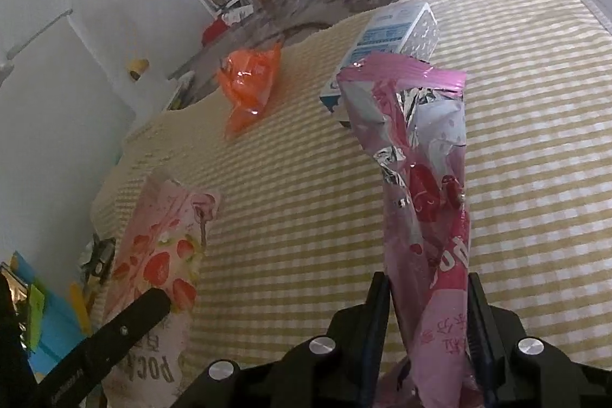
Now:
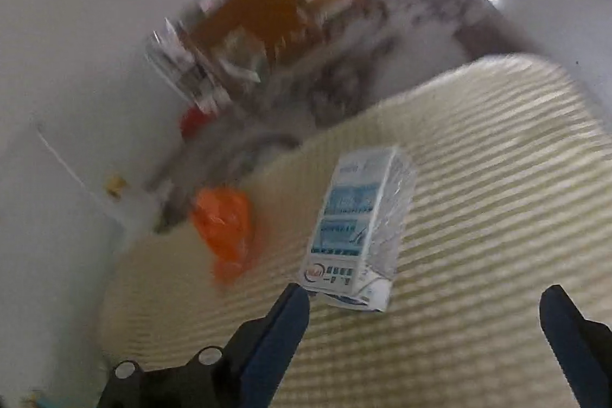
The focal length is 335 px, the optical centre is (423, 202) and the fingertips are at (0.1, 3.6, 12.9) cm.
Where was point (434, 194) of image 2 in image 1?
[455, 48]
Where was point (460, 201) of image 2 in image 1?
[476, 52]
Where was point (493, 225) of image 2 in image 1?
[504, 67]
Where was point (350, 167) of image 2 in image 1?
[386, 16]
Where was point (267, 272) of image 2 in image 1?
[283, 115]
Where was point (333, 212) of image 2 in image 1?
[365, 43]
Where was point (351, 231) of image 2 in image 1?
[381, 51]
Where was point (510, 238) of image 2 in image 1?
[518, 76]
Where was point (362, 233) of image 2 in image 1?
[392, 50]
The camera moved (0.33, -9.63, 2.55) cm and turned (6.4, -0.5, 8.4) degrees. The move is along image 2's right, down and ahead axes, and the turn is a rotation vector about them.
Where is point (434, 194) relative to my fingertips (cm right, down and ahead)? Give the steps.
Match in image 1: (455, 48)
Lens distortion: too large to triangulate
Estimated depth ≈ 24.6 cm
Right of the camera = (x - centre x) · depth / focal length = (434 - 423) · 24.6 / 335 = 0.8 cm
Down from the camera = (y - centre y) · depth / focal length = (194 - 202) · 24.6 / 335 = -0.6 cm
From the fingertips = (right, down, depth) - fingertips = (0.8, -0.6, 24.6) - (0.1, 3.6, 12.9) = (0.7, -4.2, 11.7) cm
Would the fingertips close on that exact spot? no
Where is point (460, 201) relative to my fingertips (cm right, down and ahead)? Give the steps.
Match in image 1: (476, 52)
Lens distortion: too large to triangulate
Estimated depth ≈ 23.3 cm
Right of the camera = (x - centre x) · depth / focal length = (460 - 423) · 23.3 / 335 = 2.6 cm
Down from the camera = (y - centre y) · depth / focal length = (201 - 202) · 23.3 / 335 = -0.1 cm
From the fingertips = (right, down, depth) - fingertips = (2.6, -0.1, 23.3) - (0.1, 3.6, 12.9) = (2.5, -3.7, 10.4) cm
Would the fingertips close on that exact spot? no
